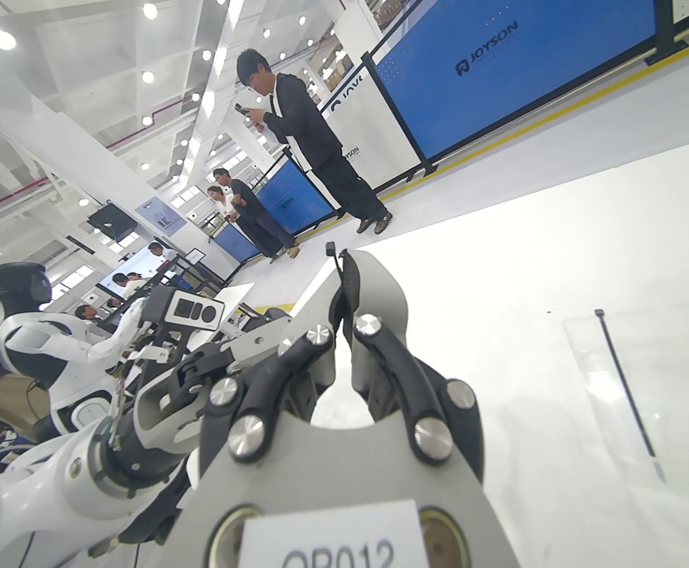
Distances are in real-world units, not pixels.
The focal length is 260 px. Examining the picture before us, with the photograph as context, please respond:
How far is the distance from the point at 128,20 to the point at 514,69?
5.034 meters

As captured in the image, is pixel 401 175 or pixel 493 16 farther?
pixel 401 175

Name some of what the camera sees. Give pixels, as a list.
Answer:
- clear sheet (616,412)
- spare zip tie (630,395)

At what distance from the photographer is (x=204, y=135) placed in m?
4.754

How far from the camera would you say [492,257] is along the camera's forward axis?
34.0cm

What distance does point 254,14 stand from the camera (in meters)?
3.686

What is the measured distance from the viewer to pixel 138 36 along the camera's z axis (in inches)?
135.71

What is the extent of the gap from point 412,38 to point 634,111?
56.42 inches

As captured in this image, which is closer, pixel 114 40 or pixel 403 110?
pixel 403 110

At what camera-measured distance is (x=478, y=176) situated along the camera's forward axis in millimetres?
1754

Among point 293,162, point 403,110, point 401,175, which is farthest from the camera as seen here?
point 293,162

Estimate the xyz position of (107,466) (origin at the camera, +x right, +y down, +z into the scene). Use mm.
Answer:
(-168, 134, 163)

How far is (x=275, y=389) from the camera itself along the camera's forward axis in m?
0.066

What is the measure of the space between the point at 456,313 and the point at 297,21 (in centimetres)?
603.1

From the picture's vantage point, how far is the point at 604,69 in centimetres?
148.0

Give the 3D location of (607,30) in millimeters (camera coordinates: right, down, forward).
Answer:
(1473, -1396, 1370)

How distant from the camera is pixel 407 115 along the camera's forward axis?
213.0cm

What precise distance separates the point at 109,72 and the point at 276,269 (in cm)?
391.6
